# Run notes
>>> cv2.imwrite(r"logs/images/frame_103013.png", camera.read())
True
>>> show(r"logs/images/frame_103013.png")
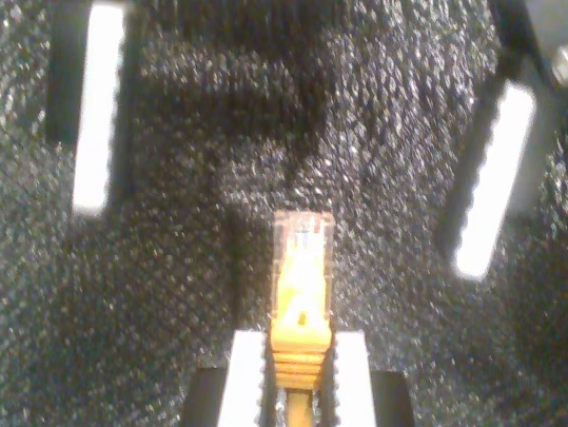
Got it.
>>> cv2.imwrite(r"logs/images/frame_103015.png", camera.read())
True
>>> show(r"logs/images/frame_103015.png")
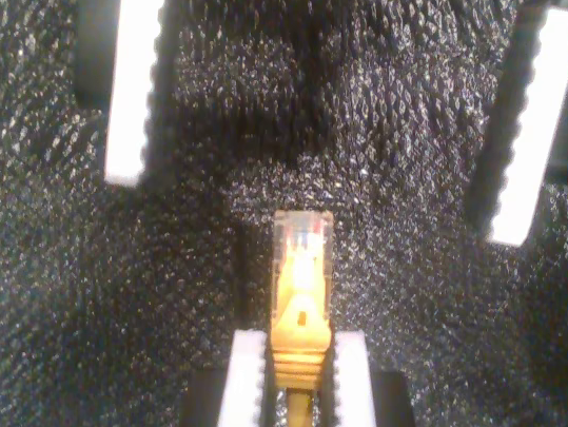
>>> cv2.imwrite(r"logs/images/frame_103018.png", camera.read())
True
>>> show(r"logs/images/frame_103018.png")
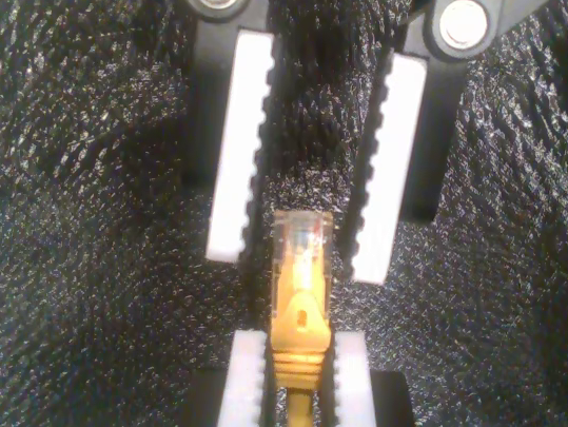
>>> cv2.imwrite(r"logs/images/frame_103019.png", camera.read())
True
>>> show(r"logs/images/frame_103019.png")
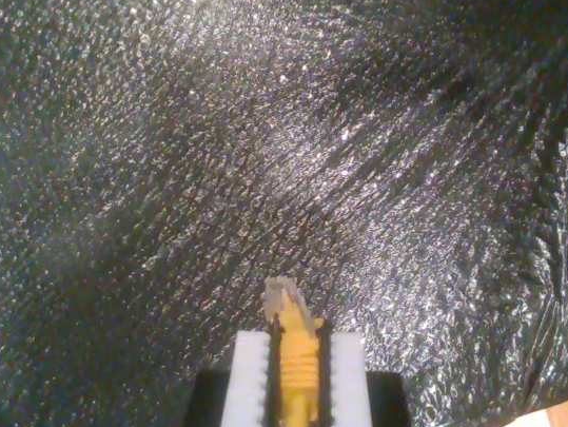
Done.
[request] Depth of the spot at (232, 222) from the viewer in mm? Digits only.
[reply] 352
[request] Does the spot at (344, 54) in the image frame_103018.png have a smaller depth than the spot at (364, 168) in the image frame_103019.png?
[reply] No.
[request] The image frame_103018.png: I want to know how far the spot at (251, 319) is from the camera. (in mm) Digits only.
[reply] 403
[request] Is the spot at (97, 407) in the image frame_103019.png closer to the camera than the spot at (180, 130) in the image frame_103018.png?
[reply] Yes.
